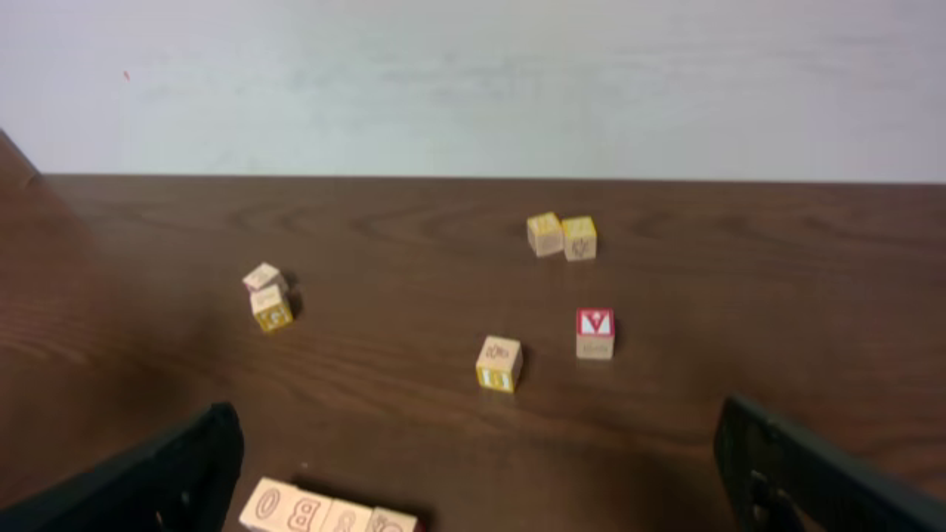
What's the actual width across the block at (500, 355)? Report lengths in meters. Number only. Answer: 0.03
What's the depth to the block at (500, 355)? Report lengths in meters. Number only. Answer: 0.38
